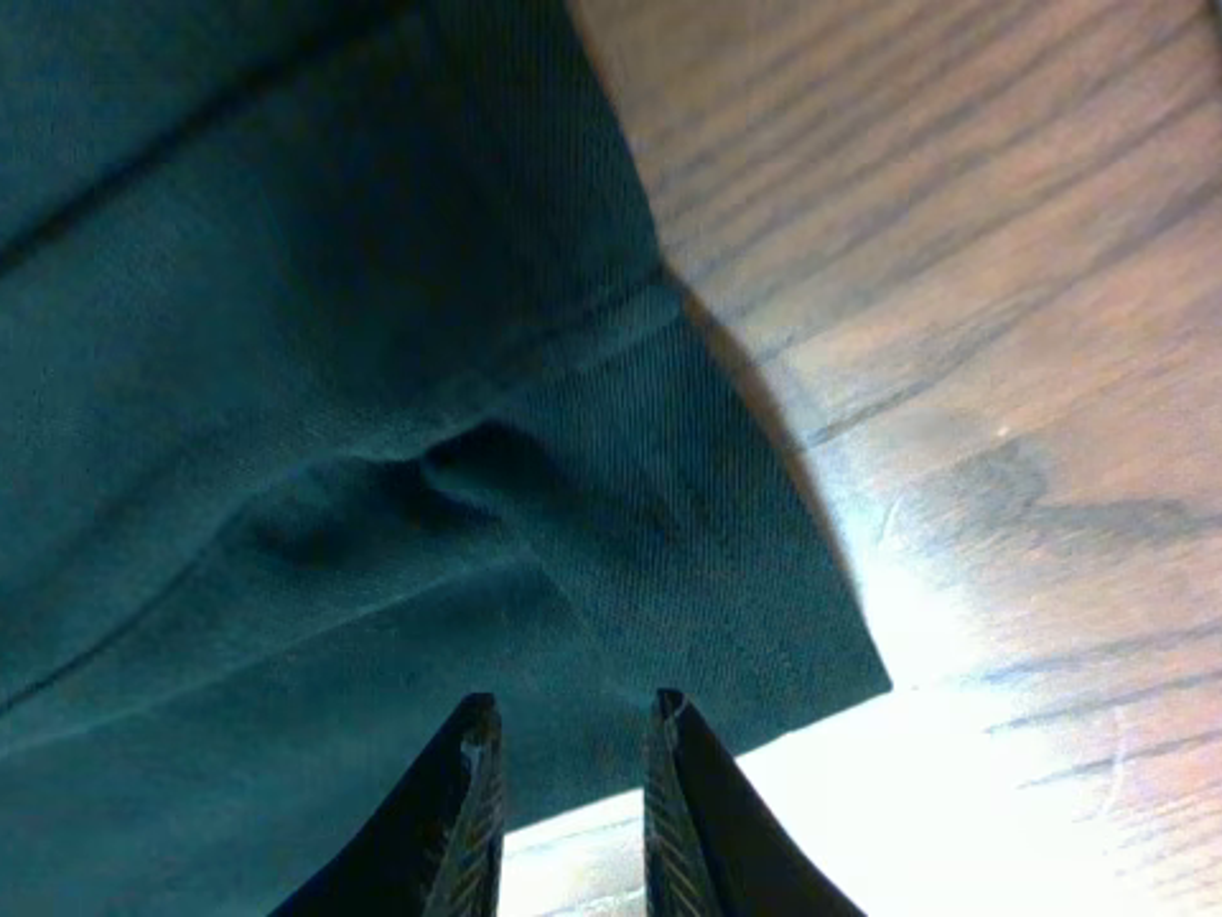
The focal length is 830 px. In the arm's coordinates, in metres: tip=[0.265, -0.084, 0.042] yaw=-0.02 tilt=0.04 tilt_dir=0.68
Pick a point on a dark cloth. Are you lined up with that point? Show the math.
Dark cloth: pixel (268, 454)
Spot straight below the gripper: (566, 539)
Gap right in the image: about -0.049 m
Gap up in the image: about 0.016 m
Image right, in the arm's axes = (cos(yaw), sin(yaw)) = (cos(-0.02), sin(-0.02)) = (1.000, -0.020)
Image up, in the arm's axes = (-sin(yaw), cos(yaw)) = (0.020, 1.000)
Move = gap right * image right + gap up * image up = -0.049 * (1.000, -0.020) + 0.016 * (0.020, 1.000) = (-0.049, 0.017) m
Goal = tip + move = (0.265, -0.084) + (-0.049, 0.017) = (0.216, -0.067) m
Length of the move = sqrt((-0.049)^2 + 0.017^2) = 0.052 m
Lined up (within 0.02 m)? 0.052 >= 0.02, so no
